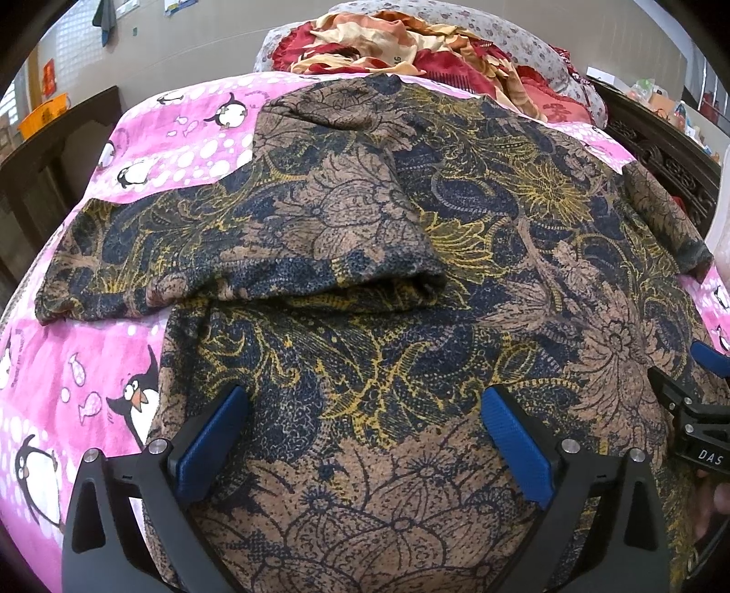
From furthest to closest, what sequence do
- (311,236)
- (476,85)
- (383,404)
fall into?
(476,85), (311,236), (383,404)

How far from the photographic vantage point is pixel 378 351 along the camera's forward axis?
4.41 inches

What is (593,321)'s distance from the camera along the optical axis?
0.407 feet

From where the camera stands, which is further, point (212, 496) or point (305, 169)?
point (305, 169)

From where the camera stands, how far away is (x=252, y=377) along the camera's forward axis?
105 millimetres

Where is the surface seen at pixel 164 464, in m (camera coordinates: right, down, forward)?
(-0.056, 0.044, 0.054)

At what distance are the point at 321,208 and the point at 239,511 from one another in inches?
5.56

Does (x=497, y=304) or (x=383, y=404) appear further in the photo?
(x=497, y=304)

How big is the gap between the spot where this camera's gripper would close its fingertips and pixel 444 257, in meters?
0.077

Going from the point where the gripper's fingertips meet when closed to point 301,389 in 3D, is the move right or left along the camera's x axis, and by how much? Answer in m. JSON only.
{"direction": "left", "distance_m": 0.024}

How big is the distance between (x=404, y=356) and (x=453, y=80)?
2.463 feet

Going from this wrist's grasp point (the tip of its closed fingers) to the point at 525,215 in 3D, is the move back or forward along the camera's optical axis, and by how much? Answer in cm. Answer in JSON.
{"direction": "forward", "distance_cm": 4.5}

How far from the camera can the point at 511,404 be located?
8.4 cm

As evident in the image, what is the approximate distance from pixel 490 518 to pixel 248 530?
8.6 centimetres

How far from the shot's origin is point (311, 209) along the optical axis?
139 mm

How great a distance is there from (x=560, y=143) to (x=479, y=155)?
0.475 feet

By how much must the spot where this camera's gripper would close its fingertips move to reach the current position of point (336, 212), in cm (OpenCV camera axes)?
(-1.3, -8.0, 0.1)

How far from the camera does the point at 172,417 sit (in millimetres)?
86

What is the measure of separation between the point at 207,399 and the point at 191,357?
0.021m

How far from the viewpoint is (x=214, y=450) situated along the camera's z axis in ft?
0.235

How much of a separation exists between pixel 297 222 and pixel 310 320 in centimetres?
4.8

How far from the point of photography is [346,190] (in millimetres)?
139

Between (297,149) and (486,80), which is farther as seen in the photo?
(486,80)

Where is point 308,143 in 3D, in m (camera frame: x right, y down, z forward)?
(-0.038, -0.112, 0.170)

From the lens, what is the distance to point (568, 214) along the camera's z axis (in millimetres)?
177

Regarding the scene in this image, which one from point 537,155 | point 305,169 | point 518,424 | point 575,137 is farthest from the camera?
point 575,137

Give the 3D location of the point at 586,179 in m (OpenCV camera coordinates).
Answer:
(0.235, -0.134, 0.204)
